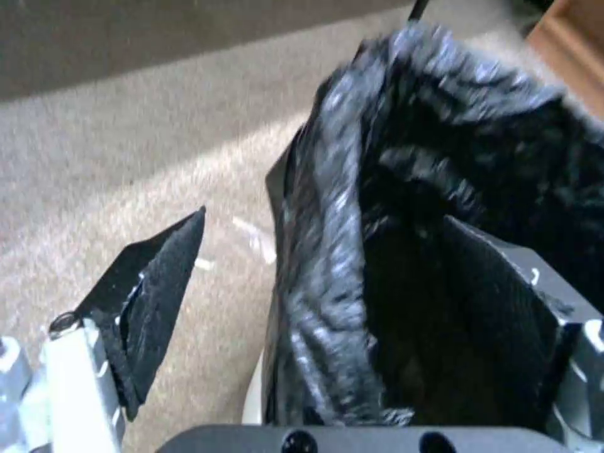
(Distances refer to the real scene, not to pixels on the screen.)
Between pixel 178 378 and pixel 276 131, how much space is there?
0.988 feet

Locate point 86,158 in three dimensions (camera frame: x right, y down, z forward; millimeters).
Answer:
(-262, -62, 371)

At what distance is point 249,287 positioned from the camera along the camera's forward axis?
1.245 feet

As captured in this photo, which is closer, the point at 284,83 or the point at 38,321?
the point at 38,321

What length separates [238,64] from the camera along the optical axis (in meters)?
0.52

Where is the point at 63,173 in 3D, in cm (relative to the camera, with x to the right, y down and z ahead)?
(-27.8, -4.6, 35.6)

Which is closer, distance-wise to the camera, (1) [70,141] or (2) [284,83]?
(1) [70,141]

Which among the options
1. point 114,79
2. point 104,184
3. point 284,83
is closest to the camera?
point 104,184

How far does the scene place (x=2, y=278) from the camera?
0.30 m

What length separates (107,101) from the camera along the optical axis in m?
0.41

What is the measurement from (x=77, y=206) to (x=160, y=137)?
119 mm

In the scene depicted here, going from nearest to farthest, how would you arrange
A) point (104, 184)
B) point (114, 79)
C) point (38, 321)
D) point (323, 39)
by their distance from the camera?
point (38, 321)
point (104, 184)
point (114, 79)
point (323, 39)

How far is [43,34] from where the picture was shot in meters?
0.42

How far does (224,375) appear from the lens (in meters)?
0.34

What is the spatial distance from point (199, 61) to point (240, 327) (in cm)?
32.7

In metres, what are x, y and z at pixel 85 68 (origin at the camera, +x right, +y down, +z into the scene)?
(-0.297, -0.162, 0.418)

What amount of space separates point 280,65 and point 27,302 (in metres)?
0.44

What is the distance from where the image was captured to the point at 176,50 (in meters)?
0.48

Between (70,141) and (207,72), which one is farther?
(207,72)

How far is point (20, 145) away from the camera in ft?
1.16

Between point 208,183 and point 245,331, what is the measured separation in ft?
0.51

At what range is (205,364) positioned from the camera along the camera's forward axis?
0.34m

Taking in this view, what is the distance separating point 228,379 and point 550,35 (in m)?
1.28
